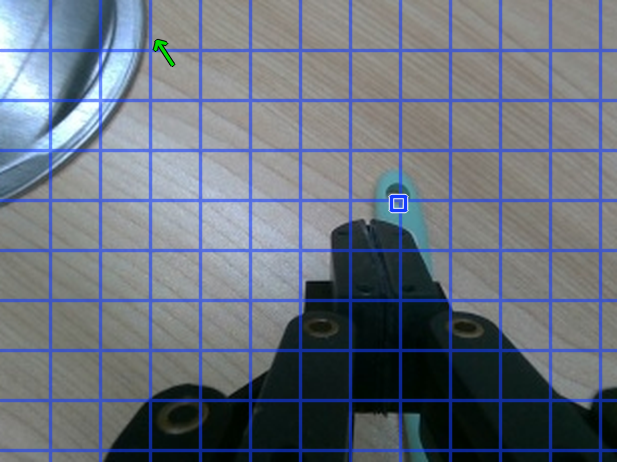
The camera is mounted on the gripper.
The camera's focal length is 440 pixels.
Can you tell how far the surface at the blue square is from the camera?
About 5.6in
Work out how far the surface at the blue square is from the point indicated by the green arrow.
About 4.1in
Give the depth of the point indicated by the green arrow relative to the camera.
About 6.3in
